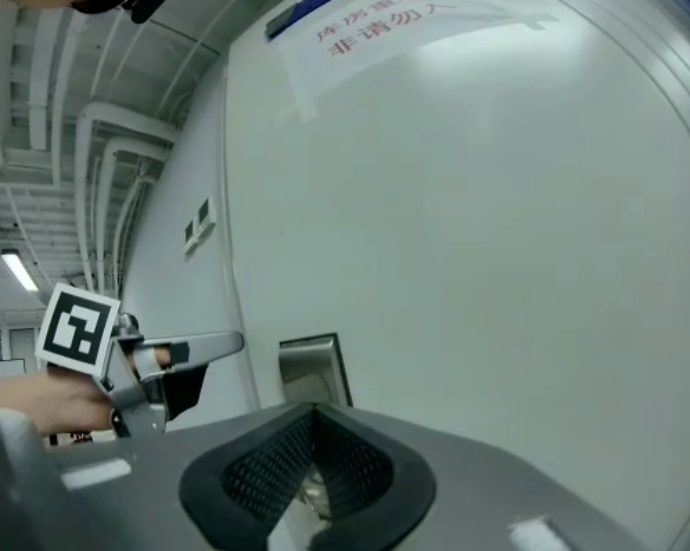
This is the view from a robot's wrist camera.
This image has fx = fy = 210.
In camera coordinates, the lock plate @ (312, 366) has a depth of 17.6 centimetres.
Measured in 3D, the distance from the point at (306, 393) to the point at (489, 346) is 15.7 centimetres.
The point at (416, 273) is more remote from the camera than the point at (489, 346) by 3.3 centimetres.
